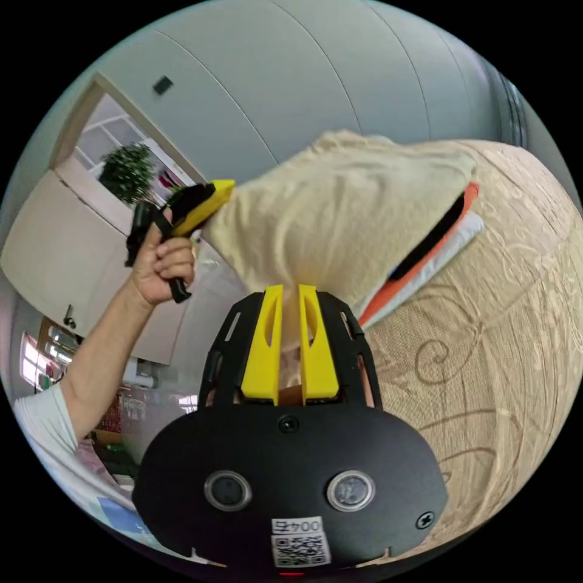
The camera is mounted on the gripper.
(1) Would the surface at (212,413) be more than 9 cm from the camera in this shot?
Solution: no
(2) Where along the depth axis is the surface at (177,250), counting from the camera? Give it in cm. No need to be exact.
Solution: Maybe 20 cm.
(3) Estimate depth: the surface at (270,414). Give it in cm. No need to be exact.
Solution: The camera is 5 cm from the surface at (270,414).
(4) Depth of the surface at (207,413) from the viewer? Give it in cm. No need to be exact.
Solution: Roughly 5 cm.
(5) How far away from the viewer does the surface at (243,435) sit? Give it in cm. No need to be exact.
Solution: Looks like 4 cm.
